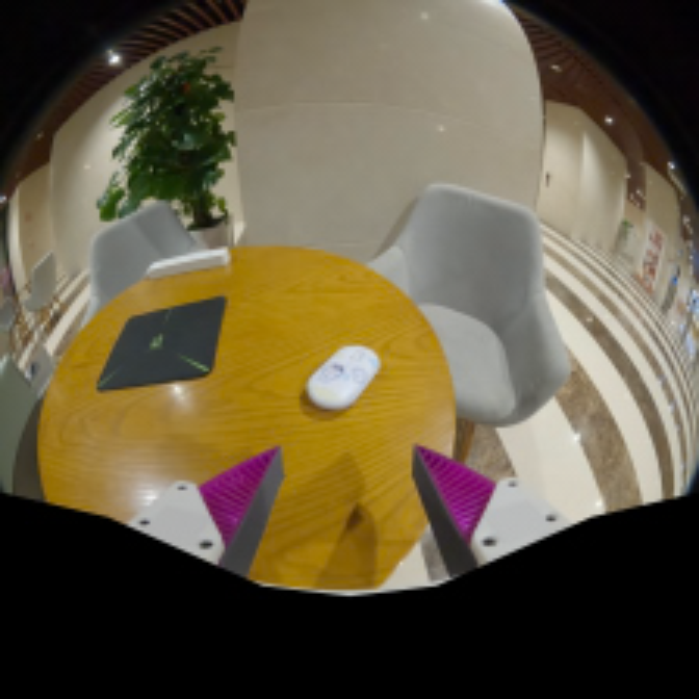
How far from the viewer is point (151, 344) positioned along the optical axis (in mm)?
380

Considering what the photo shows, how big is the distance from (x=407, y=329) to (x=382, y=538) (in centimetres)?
29.8

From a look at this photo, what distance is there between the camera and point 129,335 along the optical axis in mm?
396

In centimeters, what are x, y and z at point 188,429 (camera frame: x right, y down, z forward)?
(-19.4, 9.7, 27.7)

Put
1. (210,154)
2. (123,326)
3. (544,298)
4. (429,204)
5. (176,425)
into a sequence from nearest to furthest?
(176,425) < (123,326) < (544,298) < (429,204) < (210,154)

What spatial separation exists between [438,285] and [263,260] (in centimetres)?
69.7

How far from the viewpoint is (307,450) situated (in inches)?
10.64

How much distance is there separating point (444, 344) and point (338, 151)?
0.81 meters

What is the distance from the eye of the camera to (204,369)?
0.34 metres

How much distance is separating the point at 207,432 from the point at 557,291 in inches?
126.25

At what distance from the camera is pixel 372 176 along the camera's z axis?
3.013 ft

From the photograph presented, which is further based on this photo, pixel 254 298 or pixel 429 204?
pixel 429 204

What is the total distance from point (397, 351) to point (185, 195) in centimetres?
143.9

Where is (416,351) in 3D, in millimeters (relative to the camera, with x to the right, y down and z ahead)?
(94, 3, 380)

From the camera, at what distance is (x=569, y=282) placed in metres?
2.50

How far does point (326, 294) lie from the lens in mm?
478

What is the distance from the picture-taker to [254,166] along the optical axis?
800 mm

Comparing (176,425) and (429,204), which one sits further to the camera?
(429,204)

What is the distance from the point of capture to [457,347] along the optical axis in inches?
33.49

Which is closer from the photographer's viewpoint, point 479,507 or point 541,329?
point 479,507

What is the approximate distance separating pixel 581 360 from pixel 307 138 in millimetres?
2292

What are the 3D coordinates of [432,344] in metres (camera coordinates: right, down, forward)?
(0.121, -0.006, 0.390)

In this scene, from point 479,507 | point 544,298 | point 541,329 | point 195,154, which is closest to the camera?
point 479,507
